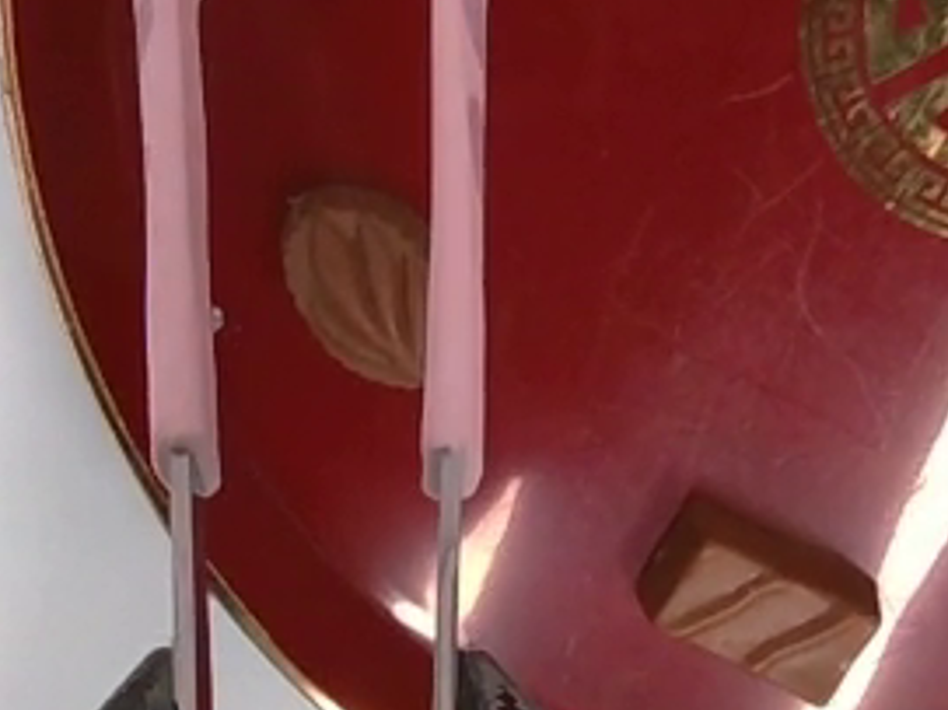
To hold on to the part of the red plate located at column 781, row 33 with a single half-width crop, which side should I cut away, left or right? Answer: Left.
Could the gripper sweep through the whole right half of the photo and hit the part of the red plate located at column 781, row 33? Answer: Yes.
